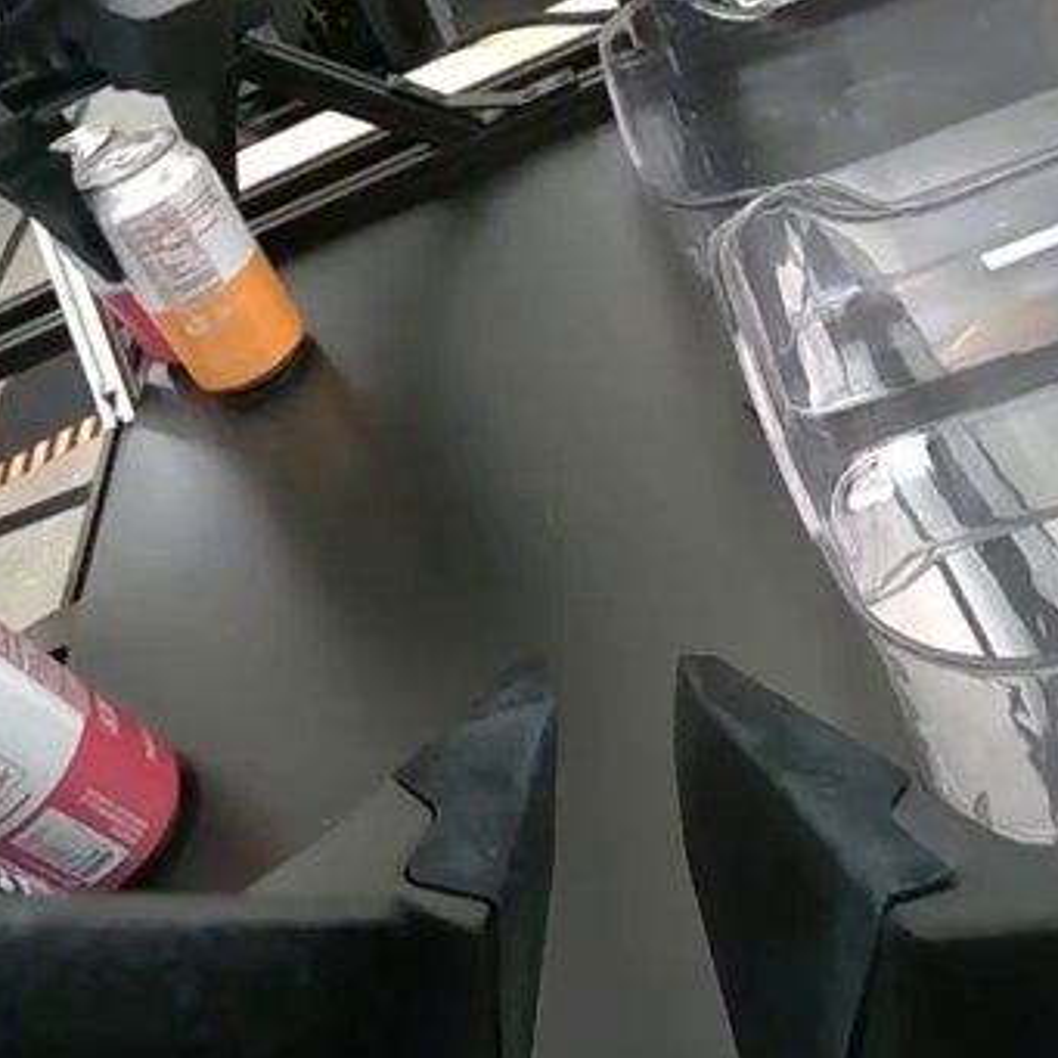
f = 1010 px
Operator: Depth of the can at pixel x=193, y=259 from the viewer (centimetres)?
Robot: 46.6 cm.
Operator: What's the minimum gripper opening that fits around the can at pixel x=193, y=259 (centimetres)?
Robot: 6.0 cm.
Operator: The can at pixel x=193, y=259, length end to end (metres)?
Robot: 0.130 m.
